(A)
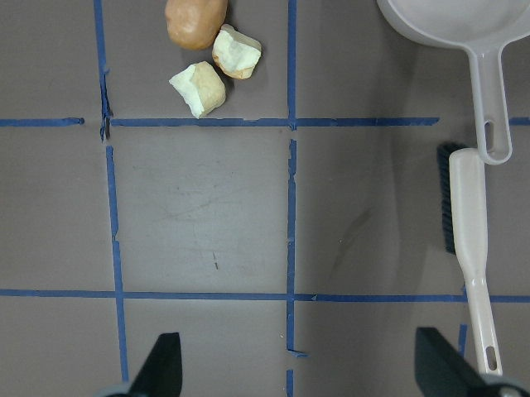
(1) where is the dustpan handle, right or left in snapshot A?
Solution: Right.
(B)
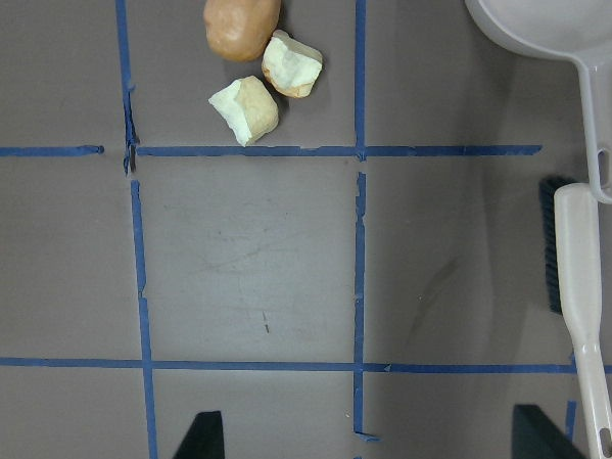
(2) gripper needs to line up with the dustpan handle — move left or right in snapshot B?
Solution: Right.
